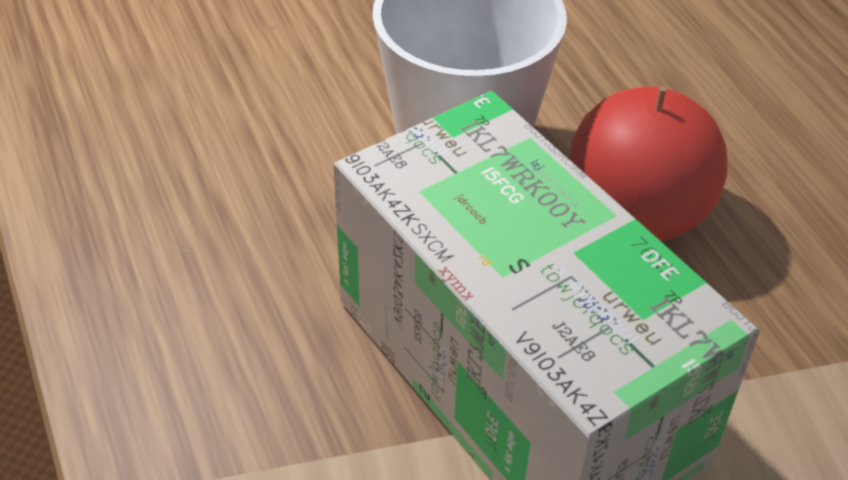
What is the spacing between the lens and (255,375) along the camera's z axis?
433 mm

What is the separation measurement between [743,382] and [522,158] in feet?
0.387

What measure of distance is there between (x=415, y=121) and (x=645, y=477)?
16.6 centimetres

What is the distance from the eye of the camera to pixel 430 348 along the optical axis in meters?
0.399

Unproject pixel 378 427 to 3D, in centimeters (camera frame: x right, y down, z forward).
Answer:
(-1.6, 6.6, 41.9)

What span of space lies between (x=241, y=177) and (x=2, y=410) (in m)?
0.848

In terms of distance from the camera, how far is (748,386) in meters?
0.432

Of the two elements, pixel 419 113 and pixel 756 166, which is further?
pixel 756 166

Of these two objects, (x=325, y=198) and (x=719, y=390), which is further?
(x=325, y=198)

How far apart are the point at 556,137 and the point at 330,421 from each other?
0.174 meters

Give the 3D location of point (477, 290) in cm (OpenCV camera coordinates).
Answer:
(1.6, 1.5, 36.4)

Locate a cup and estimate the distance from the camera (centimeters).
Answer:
(466, 47), 50.4 centimeters

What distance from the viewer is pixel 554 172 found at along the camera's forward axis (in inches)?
15.70

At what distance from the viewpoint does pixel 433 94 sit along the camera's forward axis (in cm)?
44.5

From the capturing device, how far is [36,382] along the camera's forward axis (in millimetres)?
431

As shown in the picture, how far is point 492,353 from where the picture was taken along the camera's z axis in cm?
35.9

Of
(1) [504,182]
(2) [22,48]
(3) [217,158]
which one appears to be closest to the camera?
(1) [504,182]

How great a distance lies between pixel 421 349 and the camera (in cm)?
40.6
